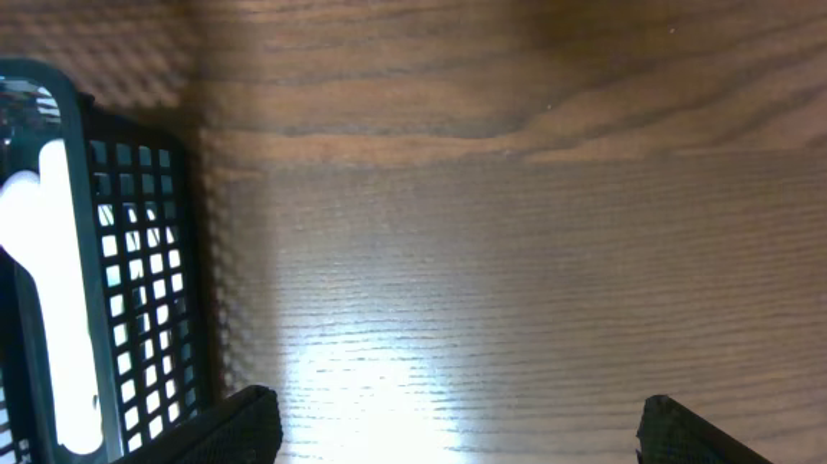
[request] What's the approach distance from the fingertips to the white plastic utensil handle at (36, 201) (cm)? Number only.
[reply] 15.7
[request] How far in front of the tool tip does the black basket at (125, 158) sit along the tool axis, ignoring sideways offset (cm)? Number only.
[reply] 11.8
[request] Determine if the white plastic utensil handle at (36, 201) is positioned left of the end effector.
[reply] Yes
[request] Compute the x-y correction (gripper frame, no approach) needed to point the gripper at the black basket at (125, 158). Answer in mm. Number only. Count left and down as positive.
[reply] (137, -29)
